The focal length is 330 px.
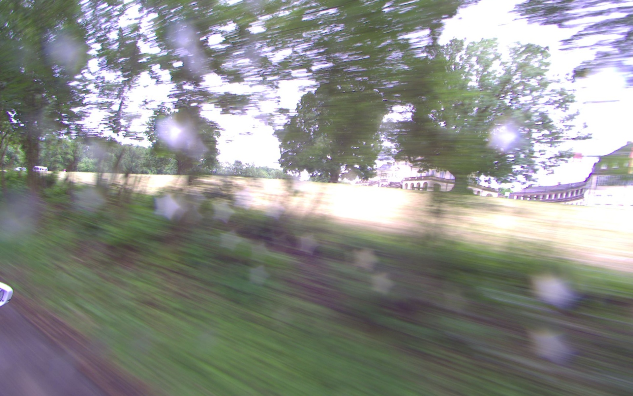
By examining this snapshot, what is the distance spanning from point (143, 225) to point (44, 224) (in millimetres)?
4126

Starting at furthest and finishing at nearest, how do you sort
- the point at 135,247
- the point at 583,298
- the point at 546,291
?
the point at 135,247 > the point at 583,298 > the point at 546,291

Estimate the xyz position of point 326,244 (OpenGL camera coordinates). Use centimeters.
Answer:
(18, -74, -661)

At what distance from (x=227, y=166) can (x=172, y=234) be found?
194 cm

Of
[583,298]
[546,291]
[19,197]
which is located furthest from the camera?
[19,197]

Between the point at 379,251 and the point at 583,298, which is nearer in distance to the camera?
the point at 583,298

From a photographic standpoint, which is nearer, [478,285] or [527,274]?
[478,285]

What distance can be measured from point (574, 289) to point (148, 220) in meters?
7.42

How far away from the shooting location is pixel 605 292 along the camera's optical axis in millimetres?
4642

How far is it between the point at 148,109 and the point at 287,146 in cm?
585

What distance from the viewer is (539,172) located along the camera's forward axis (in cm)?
4417

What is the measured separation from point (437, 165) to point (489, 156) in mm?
1963

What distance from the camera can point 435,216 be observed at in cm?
375

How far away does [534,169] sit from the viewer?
141ft

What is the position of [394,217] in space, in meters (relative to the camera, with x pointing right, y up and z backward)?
(3.12, -0.40, -13.27)

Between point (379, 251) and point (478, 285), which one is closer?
point (478, 285)

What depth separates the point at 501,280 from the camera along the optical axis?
4.82 meters

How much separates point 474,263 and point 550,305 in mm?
1183

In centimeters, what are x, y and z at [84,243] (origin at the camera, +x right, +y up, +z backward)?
(-517, -77, -720)

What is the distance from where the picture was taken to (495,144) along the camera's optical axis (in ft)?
17.5

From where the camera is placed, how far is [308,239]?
23.6 ft

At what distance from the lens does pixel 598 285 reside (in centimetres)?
494

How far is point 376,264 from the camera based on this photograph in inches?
216
